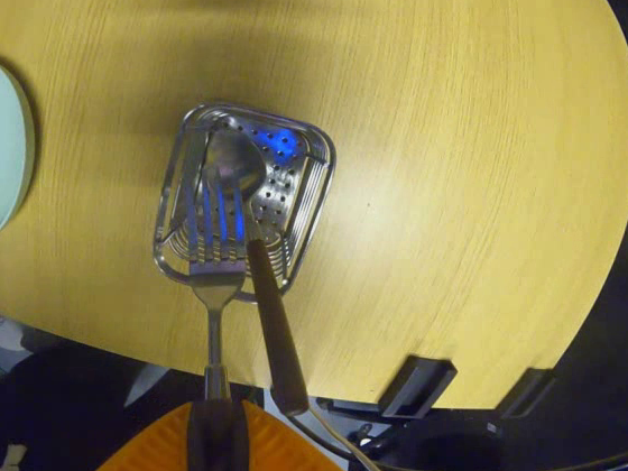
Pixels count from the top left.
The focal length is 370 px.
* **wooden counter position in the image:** x=449, y=160
